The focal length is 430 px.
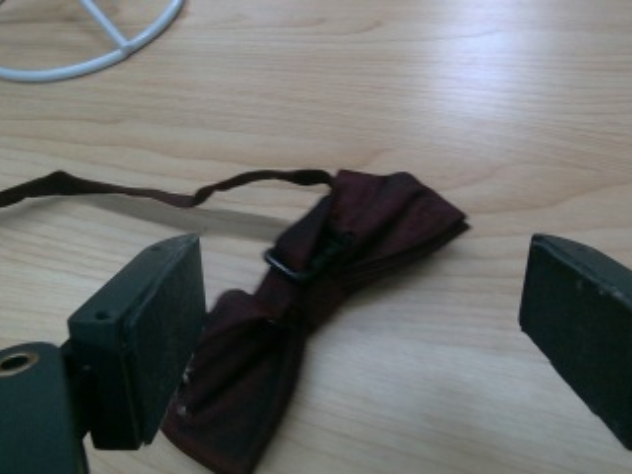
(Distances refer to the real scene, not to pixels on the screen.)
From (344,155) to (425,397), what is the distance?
10.8 cm

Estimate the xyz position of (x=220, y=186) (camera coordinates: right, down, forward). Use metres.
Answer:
(-0.042, -0.022, 0.190)

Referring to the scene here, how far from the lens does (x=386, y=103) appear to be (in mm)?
208

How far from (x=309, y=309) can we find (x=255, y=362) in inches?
0.96

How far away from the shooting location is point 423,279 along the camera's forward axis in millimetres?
158

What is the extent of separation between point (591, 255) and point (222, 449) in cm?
11.1

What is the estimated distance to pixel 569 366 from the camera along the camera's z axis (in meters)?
0.080

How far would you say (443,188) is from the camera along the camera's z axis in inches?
7.03

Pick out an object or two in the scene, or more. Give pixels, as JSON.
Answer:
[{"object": "bow tie", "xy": [326, 267]}]

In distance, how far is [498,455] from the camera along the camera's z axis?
0.126m

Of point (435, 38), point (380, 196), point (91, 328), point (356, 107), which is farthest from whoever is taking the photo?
point (435, 38)

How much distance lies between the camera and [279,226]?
176 millimetres

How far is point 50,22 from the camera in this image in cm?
27.3

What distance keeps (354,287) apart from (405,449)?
0.054 metres

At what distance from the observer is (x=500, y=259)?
159mm

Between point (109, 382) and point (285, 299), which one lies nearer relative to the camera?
point (109, 382)

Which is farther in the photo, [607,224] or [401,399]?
[607,224]

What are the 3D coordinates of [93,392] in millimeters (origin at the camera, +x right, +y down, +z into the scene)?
(-34, 24, 66)
